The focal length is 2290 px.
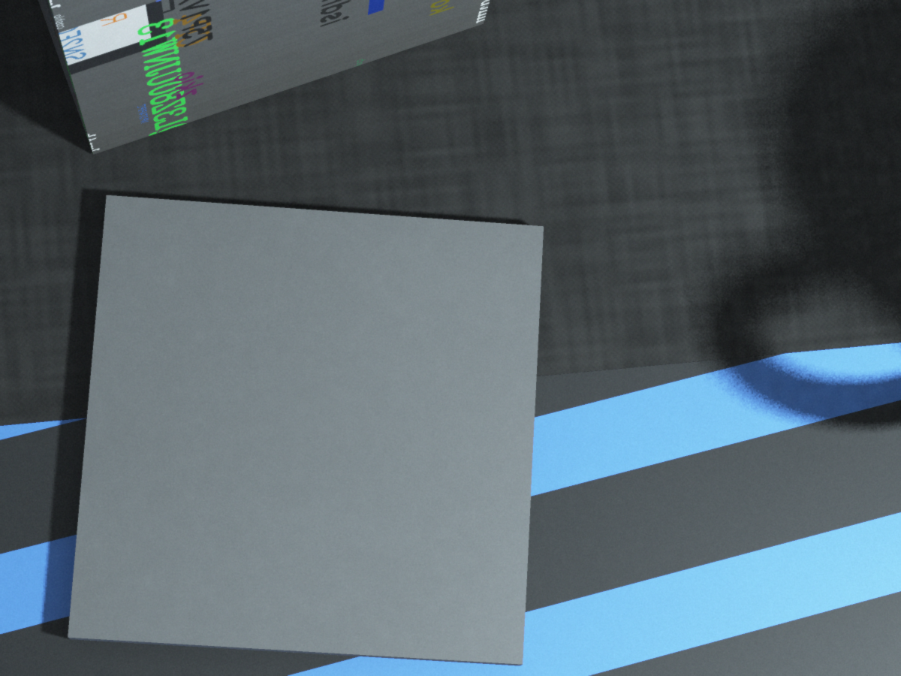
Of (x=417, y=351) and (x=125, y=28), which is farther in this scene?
(x=417, y=351)

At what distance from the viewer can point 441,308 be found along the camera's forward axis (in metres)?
0.510

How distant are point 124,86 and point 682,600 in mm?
166

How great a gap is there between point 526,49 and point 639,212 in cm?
4.6

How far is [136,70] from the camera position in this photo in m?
0.471

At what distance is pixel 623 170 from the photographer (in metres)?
0.526

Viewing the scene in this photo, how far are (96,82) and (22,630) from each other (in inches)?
4.74

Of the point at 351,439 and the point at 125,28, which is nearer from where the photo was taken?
the point at 125,28

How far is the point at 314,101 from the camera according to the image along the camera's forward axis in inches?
20.60

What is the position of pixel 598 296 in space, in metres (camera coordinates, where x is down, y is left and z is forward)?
(-0.009, -0.034, 0.519)

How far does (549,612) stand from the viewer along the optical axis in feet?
1.656

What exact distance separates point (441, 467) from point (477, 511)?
1.3cm

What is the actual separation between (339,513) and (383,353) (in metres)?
0.037

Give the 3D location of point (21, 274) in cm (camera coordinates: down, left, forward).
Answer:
(-1.4, 9.6, 51.0)

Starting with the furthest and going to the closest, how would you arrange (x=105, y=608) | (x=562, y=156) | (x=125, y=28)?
(x=562, y=156) > (x=105, y=608) > (x=125, y=28)

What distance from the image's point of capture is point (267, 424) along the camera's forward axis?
0.502 m

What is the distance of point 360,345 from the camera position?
19.95 inches

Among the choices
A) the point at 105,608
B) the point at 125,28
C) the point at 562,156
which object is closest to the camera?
the point at 125,28

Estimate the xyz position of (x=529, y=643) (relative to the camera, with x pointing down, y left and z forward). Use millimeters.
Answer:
(67, -17, 503)

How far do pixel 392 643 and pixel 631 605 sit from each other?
0.054 meters

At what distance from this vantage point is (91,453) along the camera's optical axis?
49.8 cm

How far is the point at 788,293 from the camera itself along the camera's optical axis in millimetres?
523
